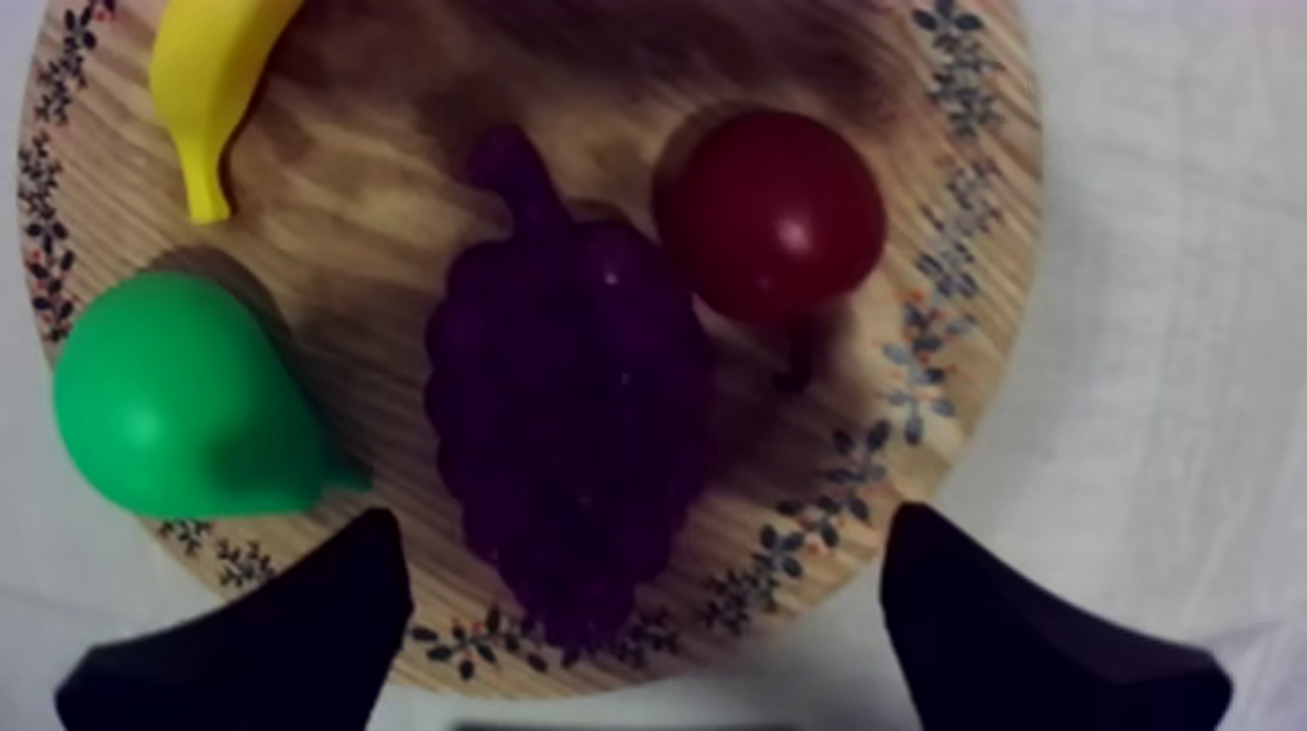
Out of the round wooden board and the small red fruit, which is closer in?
small red fruit
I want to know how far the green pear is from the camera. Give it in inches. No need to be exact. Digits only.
6
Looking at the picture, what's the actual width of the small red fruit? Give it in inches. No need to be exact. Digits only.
2
